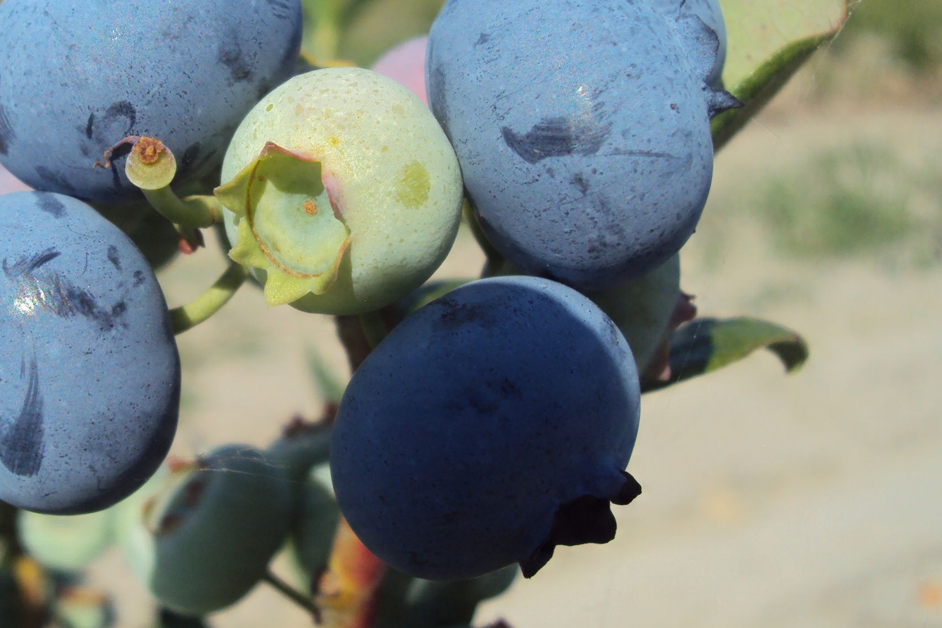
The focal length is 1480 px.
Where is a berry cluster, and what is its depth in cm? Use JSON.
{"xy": [328, 233], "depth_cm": 6.8}
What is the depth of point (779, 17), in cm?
8.1
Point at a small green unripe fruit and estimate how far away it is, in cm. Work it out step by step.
Pixel: (339, 192)
Edges: (336, 314), (342, 67)
Size in the image = sqrt((342 - 336)^2 + (314 - 67)^2) = 247 px
Real size ≈ 1.1 cm
Distance from the camera = focal length * real size / size in the image = 1480 * 1.1 / 247 = 6.6 cm
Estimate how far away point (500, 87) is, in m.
0.069
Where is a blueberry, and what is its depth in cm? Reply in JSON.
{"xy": [573, 117], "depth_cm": 6.9}
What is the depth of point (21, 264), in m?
0.070
